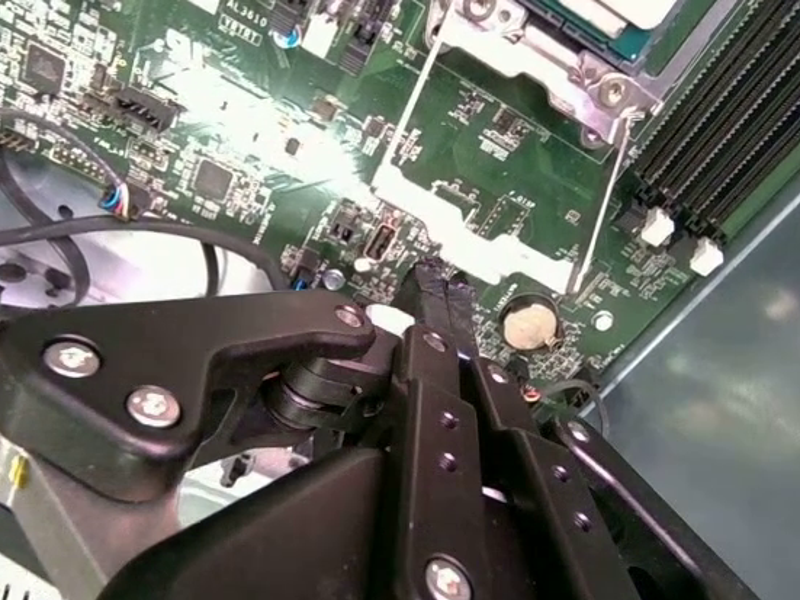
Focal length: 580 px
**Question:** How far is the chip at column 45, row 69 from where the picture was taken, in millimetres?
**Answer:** ~176 millimeters

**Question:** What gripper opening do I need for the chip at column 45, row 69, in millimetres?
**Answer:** ~13 millimeters

